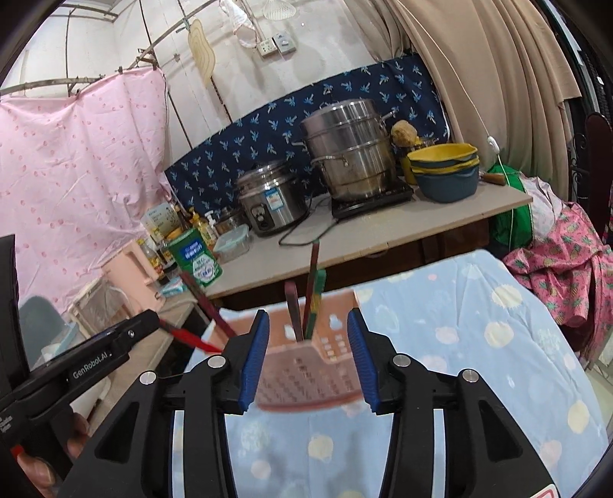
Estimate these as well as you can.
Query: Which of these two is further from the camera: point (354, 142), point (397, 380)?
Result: It's point (354, 142).
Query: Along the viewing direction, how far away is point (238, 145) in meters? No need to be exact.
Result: Point (238, 145) sits about 1.02 meters away.
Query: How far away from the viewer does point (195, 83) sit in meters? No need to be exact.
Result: Looks like 0.94 meters.
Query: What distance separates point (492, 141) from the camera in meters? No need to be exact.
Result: Its depth is about 0.52 meters.
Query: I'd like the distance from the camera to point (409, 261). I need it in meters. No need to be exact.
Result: I'd say 0.72 meters.
